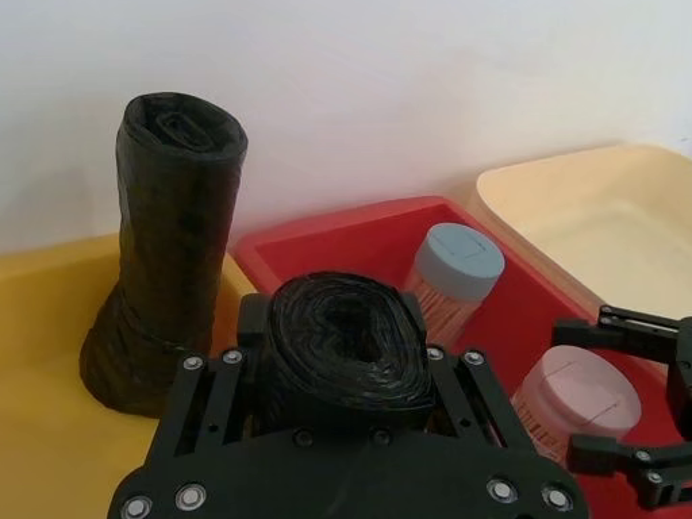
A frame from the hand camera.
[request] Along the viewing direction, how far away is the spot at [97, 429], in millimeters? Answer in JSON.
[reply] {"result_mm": 257}
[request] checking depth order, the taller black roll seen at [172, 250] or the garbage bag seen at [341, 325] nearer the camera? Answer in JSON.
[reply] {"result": "garbage bag"}
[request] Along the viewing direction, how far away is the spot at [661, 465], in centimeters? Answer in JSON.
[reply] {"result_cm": 21.2}
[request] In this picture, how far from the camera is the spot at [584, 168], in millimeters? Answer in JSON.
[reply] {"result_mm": 597}
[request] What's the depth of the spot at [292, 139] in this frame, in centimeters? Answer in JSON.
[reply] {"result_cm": 29.9}
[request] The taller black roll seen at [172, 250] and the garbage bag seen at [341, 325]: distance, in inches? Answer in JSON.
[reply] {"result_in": 3.6}
